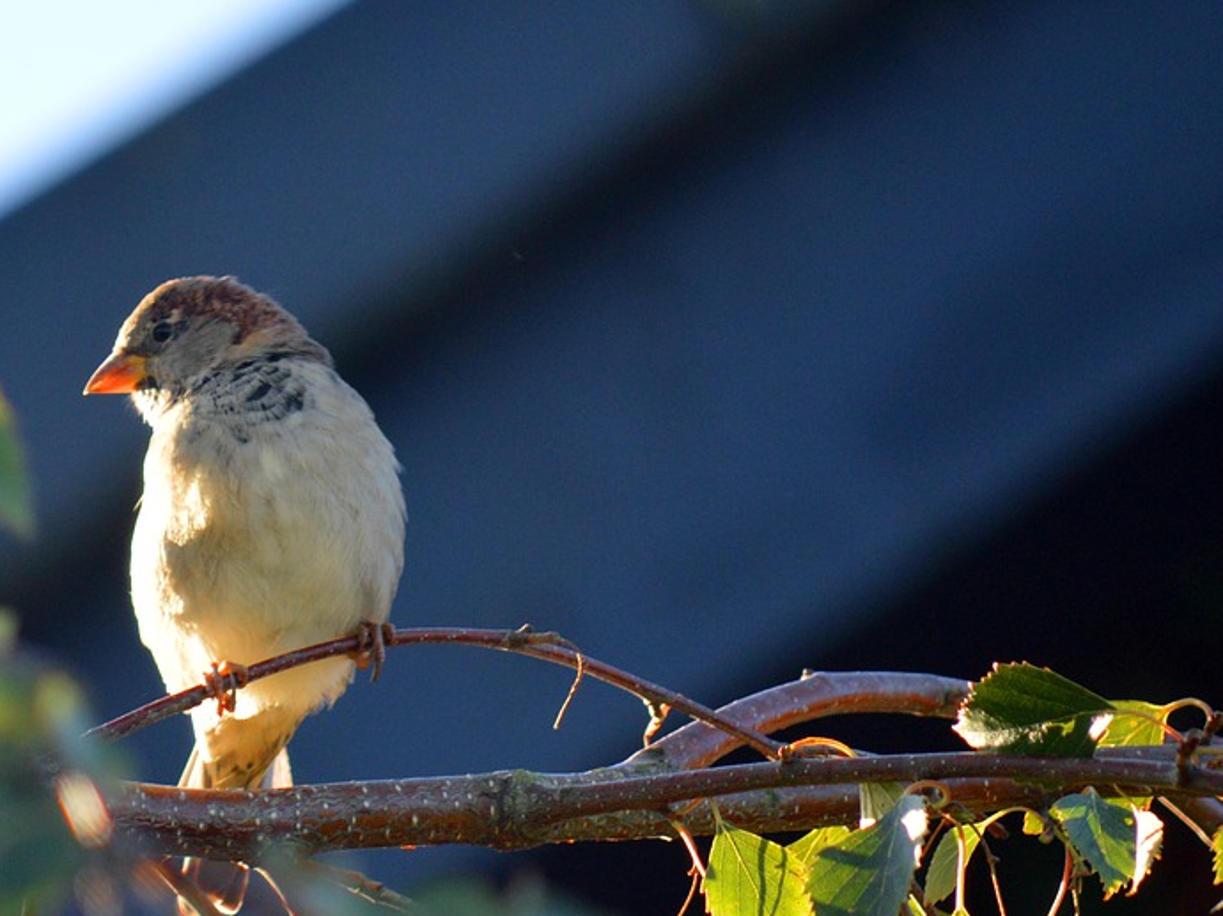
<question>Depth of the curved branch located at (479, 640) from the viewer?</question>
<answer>~25.9 inches.</answer>
